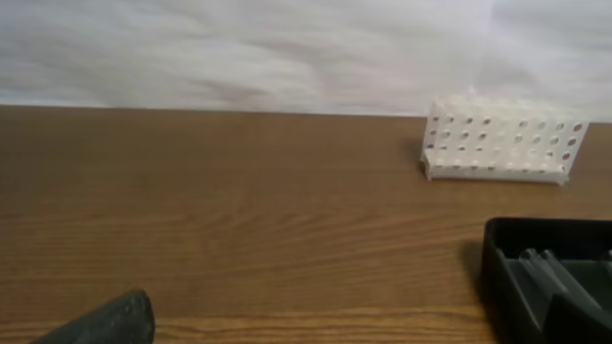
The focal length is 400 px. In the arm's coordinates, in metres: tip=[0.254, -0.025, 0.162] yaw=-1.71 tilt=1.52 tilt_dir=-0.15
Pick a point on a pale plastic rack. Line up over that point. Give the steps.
Pale plastic rack: at (504, 140)
Where the gripper would land: below the picture
Offset right in the picture ≈ 0.188 m
Offset up in the picture ≈ 0.370 m
Picture right, in the arm's axes = (cos(yaw), sin(yaw)) = (cos(-1.71), sin(-1.71)) = (-0.139, -0.990)
Picture up, in the arm's axes = (-sin(yaw), cos(yaw)) = (0.990, -0.139)
Move = offset right * picture right + offset up * picture up = 0.188 * (-0.139, -0.990) + 0.370 * (0.990, -0.139) = (0.340, -0.238) m
Target = tip + move = (0.254, -0.025) + (0.340, -0.238) = (0.594, -0.263) m
Distance to move = sqrt(0.340^2 + (-0.238)^2) = 0.415 m
Lined up before moving (within 0.02 m)? 0.415 >= 0.02, so no
